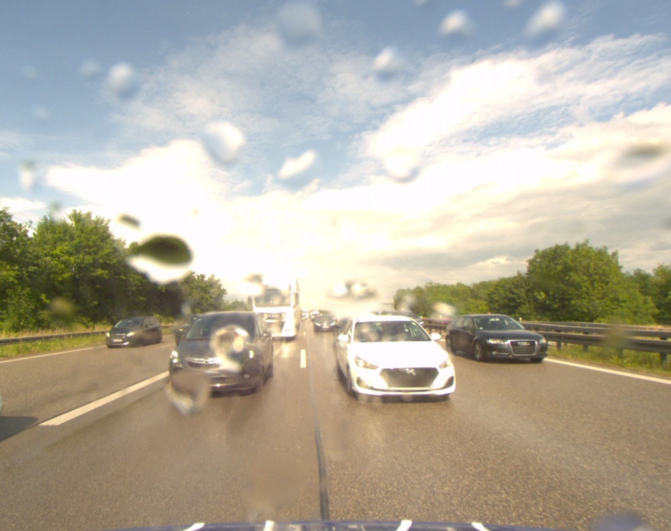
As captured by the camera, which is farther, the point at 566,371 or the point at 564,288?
the point at 564,288

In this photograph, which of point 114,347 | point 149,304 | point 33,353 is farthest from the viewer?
point 149,304

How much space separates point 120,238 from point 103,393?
1054 inches

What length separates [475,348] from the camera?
12.8 metres

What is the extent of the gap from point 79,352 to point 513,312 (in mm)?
65331

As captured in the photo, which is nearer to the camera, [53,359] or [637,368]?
[637,368]

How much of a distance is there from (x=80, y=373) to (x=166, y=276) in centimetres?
3288

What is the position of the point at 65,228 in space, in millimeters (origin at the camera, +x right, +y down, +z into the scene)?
(-20200, -2882, 27745)

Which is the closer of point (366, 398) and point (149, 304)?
point (366, 398)

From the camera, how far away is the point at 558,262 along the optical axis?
69.9 meters

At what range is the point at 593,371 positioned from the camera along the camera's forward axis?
37.7 feet

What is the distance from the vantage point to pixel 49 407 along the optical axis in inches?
252

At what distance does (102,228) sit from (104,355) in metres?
20.0

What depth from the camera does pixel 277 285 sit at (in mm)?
24068

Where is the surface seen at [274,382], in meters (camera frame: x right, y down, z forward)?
(-1.53, 2.83, 9.45)

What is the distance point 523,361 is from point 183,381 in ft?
33.9

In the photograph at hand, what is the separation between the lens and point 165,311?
44.3 meters

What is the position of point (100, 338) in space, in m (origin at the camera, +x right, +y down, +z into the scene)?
(-14.68, 4.43, 22.64)

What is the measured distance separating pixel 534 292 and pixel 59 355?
66.6m

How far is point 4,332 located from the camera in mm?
18436

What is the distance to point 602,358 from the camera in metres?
12.6

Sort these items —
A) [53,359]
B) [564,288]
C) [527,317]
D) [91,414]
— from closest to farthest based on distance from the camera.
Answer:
1. [91,414]
2. [53,359]
3. [564,288]
4. [527,317]

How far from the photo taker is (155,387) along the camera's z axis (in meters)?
8.74
